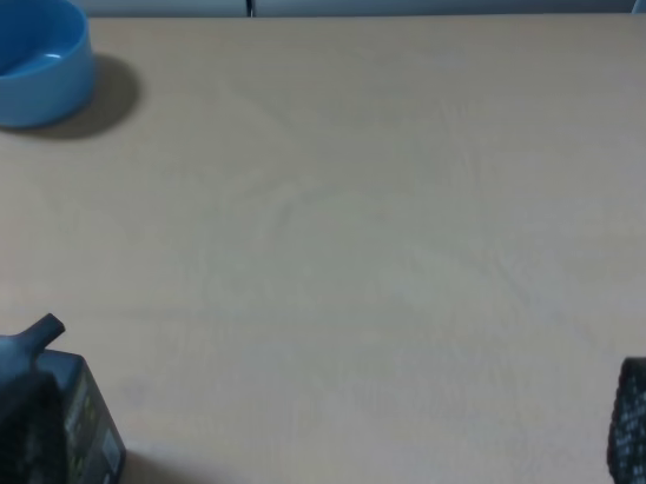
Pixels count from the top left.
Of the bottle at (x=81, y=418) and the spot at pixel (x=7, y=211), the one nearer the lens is the bottle at (x=81, y=418).
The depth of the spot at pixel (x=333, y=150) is 53.9 centimetres.
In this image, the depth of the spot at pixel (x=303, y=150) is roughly 53.9 centimetres.
